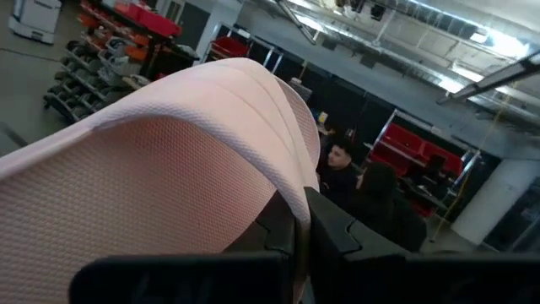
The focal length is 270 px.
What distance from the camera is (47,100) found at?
2530mm

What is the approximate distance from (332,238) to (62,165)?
0.10 meters

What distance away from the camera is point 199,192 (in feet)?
0.44

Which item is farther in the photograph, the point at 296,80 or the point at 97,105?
the point at 296,80

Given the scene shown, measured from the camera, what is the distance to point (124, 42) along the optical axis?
234.6 cm

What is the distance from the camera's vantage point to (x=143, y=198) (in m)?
0.12

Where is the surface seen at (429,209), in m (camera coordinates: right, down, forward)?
(2.059, 0.725, 3.551)

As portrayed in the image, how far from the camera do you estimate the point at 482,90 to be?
315.4cm

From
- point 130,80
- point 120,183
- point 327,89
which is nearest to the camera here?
point 120,183

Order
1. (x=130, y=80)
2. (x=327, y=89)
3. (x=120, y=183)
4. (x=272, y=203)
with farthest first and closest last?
(x=327, y=89), (x=130, y=80), (x=120, y=183), (x=272, y=203)

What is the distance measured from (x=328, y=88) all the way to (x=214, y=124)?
4742mm

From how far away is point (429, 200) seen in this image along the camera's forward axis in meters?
3.47

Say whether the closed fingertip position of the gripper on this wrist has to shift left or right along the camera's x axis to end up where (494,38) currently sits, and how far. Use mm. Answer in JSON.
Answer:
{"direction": "right", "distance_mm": 2362}

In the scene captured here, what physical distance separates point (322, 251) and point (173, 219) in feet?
0.27

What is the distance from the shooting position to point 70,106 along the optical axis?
247.8cm

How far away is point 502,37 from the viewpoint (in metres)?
2.83

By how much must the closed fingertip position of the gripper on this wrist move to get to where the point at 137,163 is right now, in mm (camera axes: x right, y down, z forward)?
(-67, -15, 7)

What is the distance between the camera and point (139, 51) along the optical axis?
2.42 m

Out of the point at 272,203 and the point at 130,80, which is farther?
the point at 130,80

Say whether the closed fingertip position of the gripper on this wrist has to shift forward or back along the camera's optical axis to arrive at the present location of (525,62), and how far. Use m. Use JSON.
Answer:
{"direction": "forward", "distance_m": 2.027}

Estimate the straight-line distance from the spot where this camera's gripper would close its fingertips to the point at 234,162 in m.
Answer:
0.04

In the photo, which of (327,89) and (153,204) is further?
(327,89)

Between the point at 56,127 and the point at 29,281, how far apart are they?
2915 mm

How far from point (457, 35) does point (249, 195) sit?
3931 millimetres

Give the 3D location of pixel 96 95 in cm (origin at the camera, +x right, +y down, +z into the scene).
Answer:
(-154.3, -52.3, 238.5)

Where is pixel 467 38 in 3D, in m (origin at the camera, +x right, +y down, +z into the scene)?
(2.227, -1.317, 3.068)

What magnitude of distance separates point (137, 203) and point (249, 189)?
54 mm
